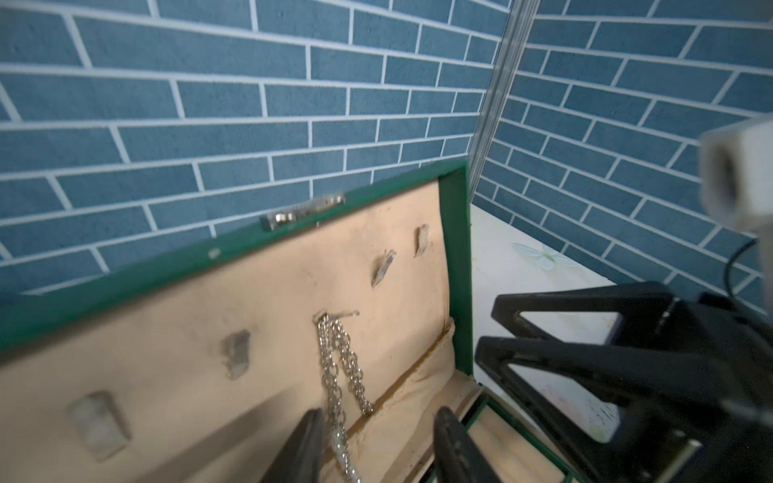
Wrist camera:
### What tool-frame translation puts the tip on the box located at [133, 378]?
6.9 centimeters left, then 2.6 centimeters up, then 0.8 centimeters back

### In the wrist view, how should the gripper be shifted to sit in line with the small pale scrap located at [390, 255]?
0.6 centimeters right, then 2.6 centimeters up

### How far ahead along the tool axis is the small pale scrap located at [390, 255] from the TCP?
6.2 centimeters

